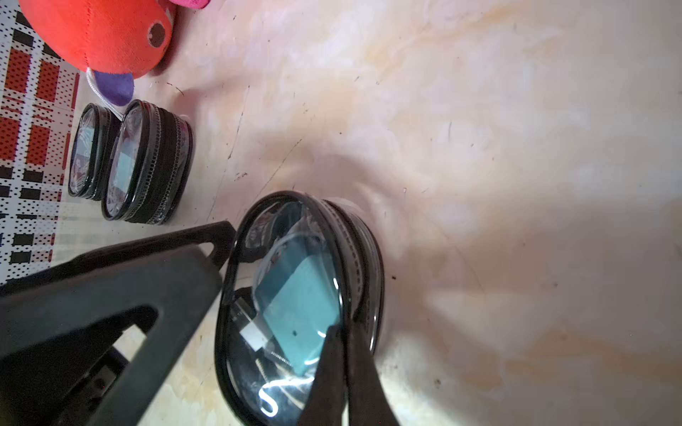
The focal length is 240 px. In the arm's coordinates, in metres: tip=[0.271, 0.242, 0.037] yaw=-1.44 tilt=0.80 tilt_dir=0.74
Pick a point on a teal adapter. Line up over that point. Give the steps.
Teal adapter: at (299, 306)
Going straight down, the gripper lands at: (366, 331)
Gap right in the picture ≈ -0.023 m
Gap up in the picture ≈ 0.011 m
Picture right, in the arm's axes = (cos(yaw), sin(yaw)) = (cos(-1.44), sin(-1.44)) = (0.130, -0.991)
Picture up, in the arm's axes = (-sin(yaw), cos(yaw)) = (0.991, 0.130)
Move = gap right · picture right + gap up · picture up = -0.023 · (0.130, -0.991) + 0.011 · (0.991, 0.130) = (0.008, 0.024) m
Target = tip + move = (0.271, 0.242) + (0.008, 0.024) = (0.279, 0.266) m
Length of the move = √(0.008² + 0.024²) = 0.025 m
Already lined up (within 0.02 m)? 0.025 ≥ 0.02, so no
